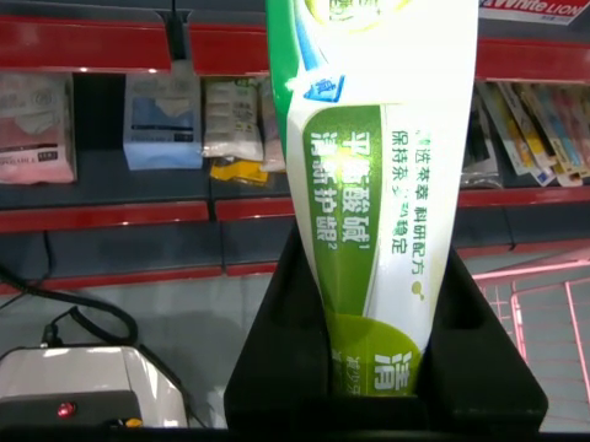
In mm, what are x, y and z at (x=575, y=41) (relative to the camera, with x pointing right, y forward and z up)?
(263, 356, 170)

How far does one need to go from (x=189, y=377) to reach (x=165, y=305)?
0.206 metres

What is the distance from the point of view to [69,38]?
0.991 feet

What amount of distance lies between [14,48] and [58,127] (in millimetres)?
404

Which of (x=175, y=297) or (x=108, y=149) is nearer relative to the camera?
(x=108, y=149)

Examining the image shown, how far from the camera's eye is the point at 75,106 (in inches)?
28.28

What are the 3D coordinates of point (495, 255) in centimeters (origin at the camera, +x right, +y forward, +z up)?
(63.7, 122.8, -11.4)

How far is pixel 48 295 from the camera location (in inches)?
40.20

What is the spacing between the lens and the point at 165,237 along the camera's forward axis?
107.0 centimetres

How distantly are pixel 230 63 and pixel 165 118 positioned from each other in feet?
1.322

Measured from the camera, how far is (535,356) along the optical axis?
118.8 cm

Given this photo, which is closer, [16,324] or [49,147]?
[49,147]

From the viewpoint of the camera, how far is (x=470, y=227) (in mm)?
1164

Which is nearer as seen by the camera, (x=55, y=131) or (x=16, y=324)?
(x=55, y=131)

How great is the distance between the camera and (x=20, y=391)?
88.3 centimetres

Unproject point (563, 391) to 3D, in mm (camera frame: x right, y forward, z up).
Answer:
(834, 1176, -531)

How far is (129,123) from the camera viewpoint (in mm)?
681

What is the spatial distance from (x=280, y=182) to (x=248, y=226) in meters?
0.389

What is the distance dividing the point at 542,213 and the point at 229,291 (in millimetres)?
982

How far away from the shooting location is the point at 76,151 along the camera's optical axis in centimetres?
70.2
